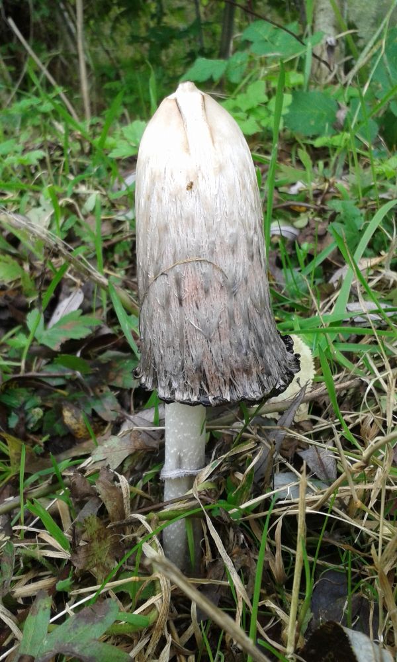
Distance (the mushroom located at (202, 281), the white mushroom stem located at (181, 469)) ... 103 millimetres.
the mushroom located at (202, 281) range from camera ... 279 millimetres.
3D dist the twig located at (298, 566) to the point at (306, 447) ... 111 millimetres.
